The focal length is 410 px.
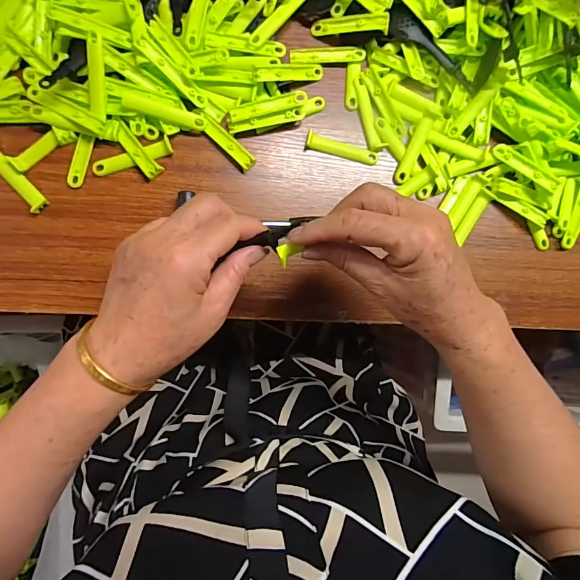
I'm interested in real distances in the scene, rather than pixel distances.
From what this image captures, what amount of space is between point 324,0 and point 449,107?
0.536 ft

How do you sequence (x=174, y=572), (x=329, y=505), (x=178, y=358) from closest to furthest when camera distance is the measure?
1. (x=174, y=572)
2. (x=329, y=505)
3. (x=178, y=358)

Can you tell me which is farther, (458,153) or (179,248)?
(458,153)

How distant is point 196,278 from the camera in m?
0.254

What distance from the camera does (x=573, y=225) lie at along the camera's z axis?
1.434 ft

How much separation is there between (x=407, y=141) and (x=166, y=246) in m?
0.294

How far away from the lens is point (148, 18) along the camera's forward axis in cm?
38.6

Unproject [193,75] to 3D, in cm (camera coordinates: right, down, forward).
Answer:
(-9.0, -19.9, 37.9)

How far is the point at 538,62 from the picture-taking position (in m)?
0.415

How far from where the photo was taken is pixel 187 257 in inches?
9.91

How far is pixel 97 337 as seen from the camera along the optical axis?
259 mm

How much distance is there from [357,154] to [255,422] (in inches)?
11.42

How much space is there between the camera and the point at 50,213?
379mm

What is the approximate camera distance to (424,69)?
0.415 metres

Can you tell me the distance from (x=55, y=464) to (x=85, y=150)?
0.276 m

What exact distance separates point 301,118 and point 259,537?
0.356m

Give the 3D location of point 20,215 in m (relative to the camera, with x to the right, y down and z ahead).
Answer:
(-0.249, -0.069, 0.376)

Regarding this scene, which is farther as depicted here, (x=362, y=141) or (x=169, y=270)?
(x=362, y=141)

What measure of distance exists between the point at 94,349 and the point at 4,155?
249 mm

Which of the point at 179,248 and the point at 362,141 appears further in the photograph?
the point at 362,141

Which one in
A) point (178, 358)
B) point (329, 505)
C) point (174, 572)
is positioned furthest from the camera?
point (178, 358)

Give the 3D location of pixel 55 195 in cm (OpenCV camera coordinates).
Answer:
(-21.9, -8.8, 38.1)

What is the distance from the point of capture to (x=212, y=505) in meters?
0.250
